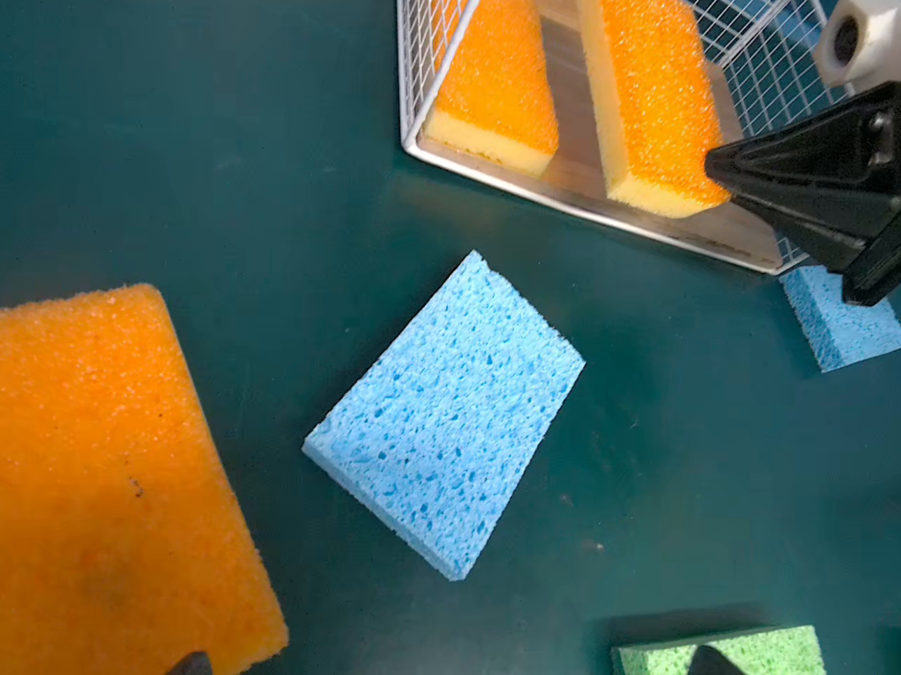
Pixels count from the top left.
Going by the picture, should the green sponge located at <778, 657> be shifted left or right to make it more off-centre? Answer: Right.
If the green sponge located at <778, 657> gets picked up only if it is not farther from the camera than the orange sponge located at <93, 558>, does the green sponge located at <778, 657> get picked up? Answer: No.
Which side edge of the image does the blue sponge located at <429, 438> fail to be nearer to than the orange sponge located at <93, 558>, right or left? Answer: Left.
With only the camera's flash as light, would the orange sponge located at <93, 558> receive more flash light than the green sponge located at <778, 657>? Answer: Yes.
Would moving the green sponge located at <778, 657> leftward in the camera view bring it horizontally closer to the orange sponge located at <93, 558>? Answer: Yes.
